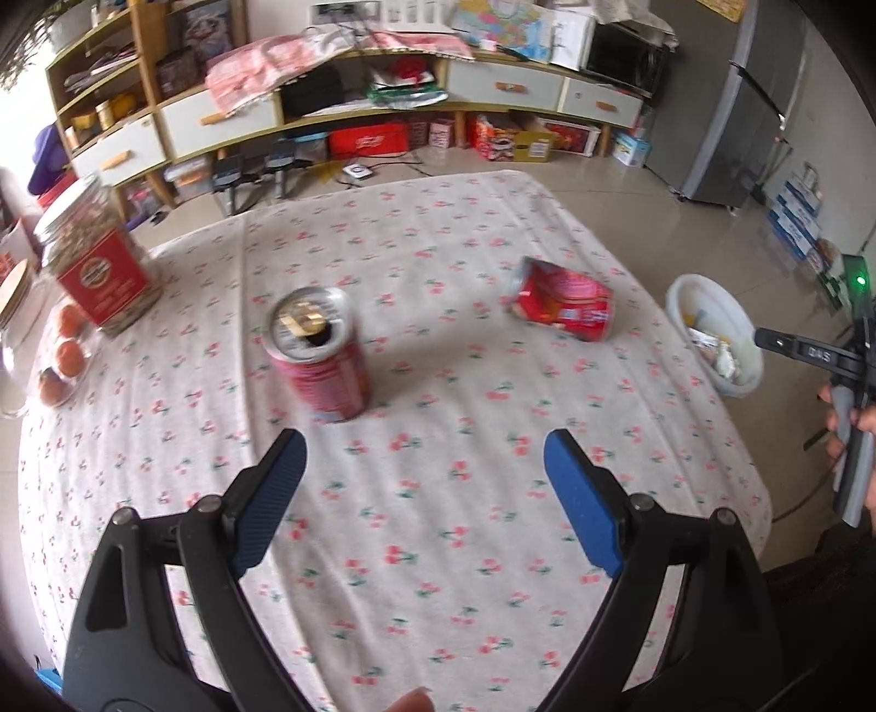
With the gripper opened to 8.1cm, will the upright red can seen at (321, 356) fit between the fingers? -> yes
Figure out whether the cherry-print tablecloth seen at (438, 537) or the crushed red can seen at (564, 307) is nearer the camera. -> the cherry-print tablecloth
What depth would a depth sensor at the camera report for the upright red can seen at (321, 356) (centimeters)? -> ~15.5cm
